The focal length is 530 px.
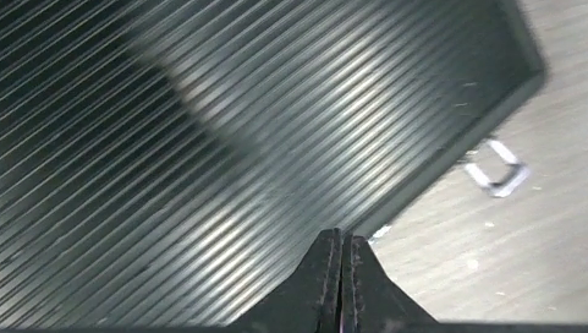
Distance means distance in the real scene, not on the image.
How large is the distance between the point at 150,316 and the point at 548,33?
29.2cm

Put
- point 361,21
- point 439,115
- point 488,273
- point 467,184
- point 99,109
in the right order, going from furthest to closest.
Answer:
point 488,273 > point 467,184 > point 439,115 > point 361,21 > point 99,109

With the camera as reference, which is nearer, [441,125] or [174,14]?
[174,14]

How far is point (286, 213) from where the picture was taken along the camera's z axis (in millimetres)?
232

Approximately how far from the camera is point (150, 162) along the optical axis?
210 millimetres

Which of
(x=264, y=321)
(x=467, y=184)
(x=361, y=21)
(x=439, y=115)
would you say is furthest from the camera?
(x=467, y=184)

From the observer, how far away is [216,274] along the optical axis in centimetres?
22.8

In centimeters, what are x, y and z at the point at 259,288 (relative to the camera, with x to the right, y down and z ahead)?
(-1.4, 5.4, 23.4)

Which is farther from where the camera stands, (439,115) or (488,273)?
(488,273)

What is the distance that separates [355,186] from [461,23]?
0.090 m

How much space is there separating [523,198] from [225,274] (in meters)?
0.230

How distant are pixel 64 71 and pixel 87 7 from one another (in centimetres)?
2.4

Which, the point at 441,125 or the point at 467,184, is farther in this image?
the point at 467,184

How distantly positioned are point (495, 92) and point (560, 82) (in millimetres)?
126

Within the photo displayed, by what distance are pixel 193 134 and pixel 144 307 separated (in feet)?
0.242

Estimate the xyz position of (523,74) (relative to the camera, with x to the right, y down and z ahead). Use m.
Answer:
(0.116, -0.046, 0.255)

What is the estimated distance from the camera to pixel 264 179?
8.88 inches

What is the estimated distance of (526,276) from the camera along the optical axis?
0.372 metres

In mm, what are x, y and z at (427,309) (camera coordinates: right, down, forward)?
(91, 97, 349)

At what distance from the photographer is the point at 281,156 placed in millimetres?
226

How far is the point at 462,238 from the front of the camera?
346 millimetres

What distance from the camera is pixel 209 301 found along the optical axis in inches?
9.00

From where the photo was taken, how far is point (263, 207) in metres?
0.228
